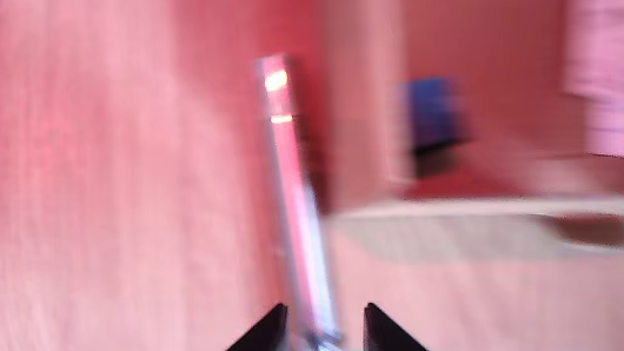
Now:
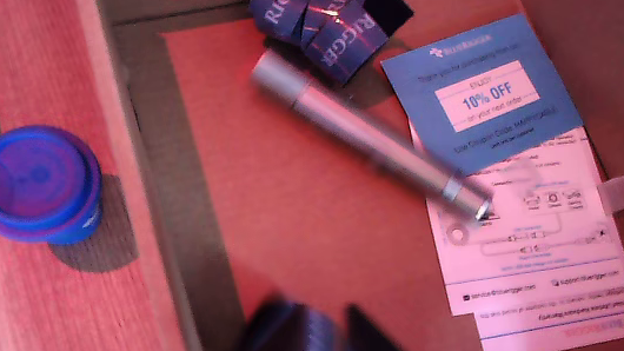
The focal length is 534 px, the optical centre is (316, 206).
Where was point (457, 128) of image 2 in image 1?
out of view
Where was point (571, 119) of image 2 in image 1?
out of view
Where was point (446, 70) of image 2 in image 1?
out of view
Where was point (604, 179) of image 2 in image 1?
out of view
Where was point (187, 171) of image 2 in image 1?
out of view
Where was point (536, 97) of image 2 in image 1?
out of view
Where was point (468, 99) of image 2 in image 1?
out of view
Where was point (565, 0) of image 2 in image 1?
out of view
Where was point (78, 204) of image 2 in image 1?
out of view
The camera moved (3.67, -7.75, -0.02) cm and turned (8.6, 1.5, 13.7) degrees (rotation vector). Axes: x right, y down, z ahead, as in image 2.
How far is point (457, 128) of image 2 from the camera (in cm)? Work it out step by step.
Same point in image 1: out of view, so can't triangulate
Depth ≈ 24.5 cm
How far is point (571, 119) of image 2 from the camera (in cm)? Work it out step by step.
Same point in image 1: out of view, so can't triangulate
Depth ≈ 25.9 cm
